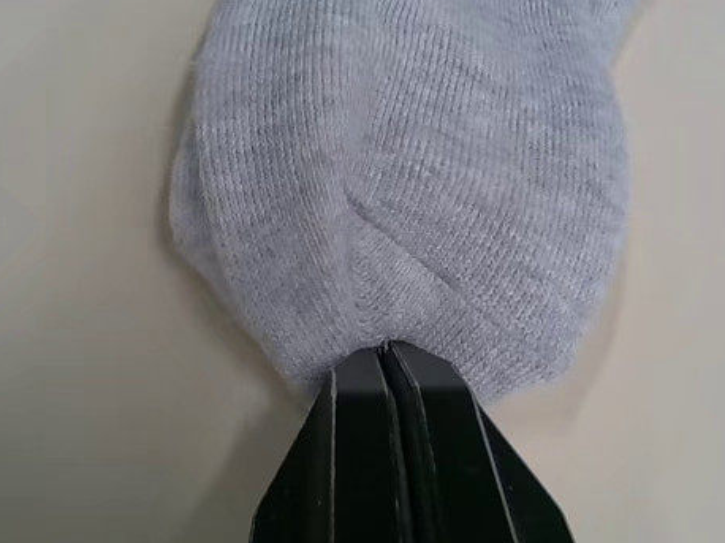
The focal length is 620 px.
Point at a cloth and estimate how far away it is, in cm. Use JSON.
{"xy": [401, 170], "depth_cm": 10.1}
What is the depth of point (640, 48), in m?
0.140
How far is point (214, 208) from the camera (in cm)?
9.4
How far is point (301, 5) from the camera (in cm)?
10.4
